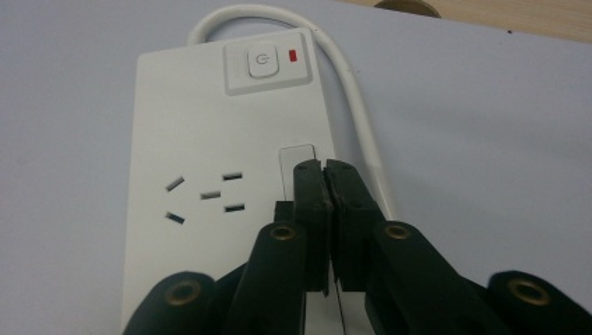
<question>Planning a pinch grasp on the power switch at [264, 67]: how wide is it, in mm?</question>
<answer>13 mm</answer>
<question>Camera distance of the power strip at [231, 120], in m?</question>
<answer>0.129 m</answer>
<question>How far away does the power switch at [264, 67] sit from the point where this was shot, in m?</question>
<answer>0.134 m</answer>
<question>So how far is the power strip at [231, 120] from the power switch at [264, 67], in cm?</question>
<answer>2.8 cm</answer>
